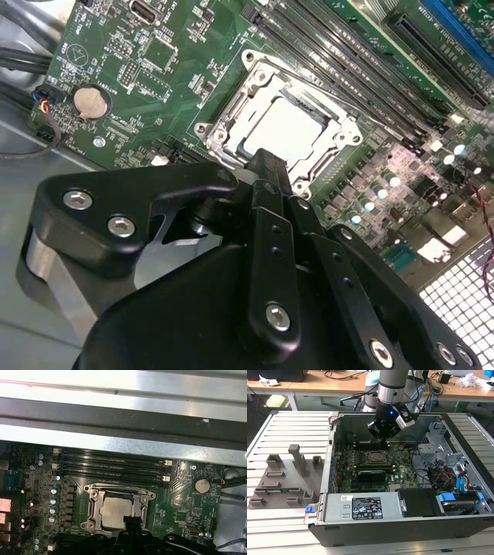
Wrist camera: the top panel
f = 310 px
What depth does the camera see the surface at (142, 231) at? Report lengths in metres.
The depth is 0.072 metres.
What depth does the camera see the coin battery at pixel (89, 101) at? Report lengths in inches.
The camera is 7.5 inches from the coin battery at pixel (89, 101).
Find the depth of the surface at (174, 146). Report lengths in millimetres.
That's 208 millimetres.
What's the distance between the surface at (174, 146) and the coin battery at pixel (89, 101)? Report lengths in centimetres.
Estimated: 5.9 centimetres.
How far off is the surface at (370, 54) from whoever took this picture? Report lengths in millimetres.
The surface at (370, 54) sits about 190 millimetres away.
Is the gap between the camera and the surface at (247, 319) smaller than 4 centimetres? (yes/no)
no
